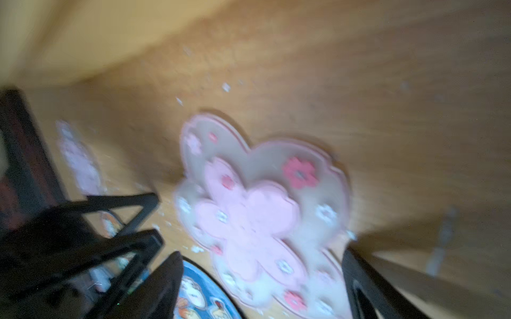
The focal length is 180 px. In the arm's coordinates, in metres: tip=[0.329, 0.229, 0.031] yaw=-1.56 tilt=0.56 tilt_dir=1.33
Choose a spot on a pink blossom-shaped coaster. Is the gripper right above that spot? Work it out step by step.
Pink blossom-shaped coaster: at (268, 209)
Spot straight below the gripper: (277, 231)
Offset right in the image ≈ -0.007 m
Offset up in the image ≈ 0.013 m
Image right, in the arm's axes = (cos(yaw), sin(yaw)) = (cos(-1.56), sin(-1.56)) = (0.011, -1.000)
Image up, in the arm's axes = (-sin(yaw), cos(yaw)) = (1.000, 0.011)
Move = offset right × image right + offset up × image up = -0.007 × (0.011, -1.000) + 0.013 × (1.000, 0.011) = (0.013, 0.007) m
Goal = tip + move = (0.329, 0.229) + (0.013, 0.007) = (0.342, 0.236) m
Length of the move = √(0.013² + 0.007²) = 0.015 m
Lined up (within 0.02 m)? 0.015 < 0.02, so yes
